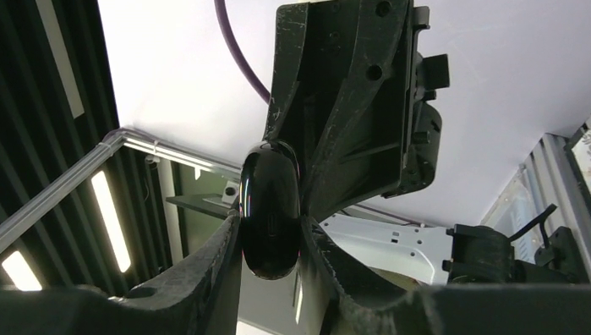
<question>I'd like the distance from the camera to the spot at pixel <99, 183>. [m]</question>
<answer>2.63 m</answer>
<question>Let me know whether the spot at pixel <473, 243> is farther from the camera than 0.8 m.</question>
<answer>No</answer>
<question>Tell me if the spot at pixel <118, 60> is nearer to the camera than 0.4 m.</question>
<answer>No</answer>
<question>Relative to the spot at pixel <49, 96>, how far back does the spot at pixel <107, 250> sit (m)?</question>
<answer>0.95 m</answer>
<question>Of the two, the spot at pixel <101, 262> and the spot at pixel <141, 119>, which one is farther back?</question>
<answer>The spot at pixel <101, 262></answer>
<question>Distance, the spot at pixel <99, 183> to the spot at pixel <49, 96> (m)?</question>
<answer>0.81 m</answer>
